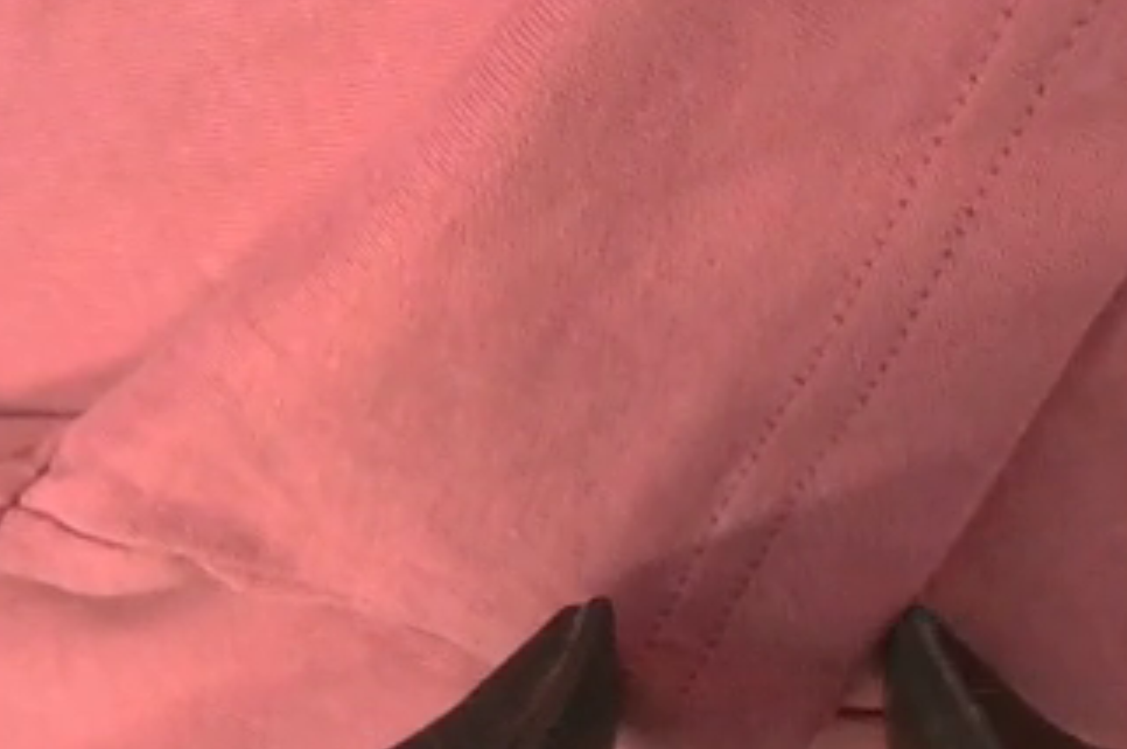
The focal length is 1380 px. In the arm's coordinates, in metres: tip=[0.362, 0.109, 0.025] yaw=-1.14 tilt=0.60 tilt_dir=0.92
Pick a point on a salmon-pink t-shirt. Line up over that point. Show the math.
Salmon-pink t-shirt: at (323, 148)
Going straight down, the gripper lands at: (756, 628)
Gap right in the image ≈ -0.055 m
Gap up in the image ≈ 0.048 m
Image right, in the arm's axes = (cos(yaw), sin(yaw)) = (cos(-1.14), sin(-1.14)) = (0.418, -0.909)
Image up, in the arm's axes = (-sin(yaw), cos(yaw)) = (0.909, 0.418)
Move = gap right * image right + gap up * image up = -0.055 * (0.418, -0.909) + 0.048 * (0.909, 0.418) = (0.021, 0.070) m
Target = tip + move = (0.362, 0.109) + (0.021, 0.070) = (0.383, 0.179) m
Distance to move = sqrt(0.021^2 + 0.070^2) = 0.073 m
Lined up already (within 0.02 m)? 0.073 >= 0.02, so no
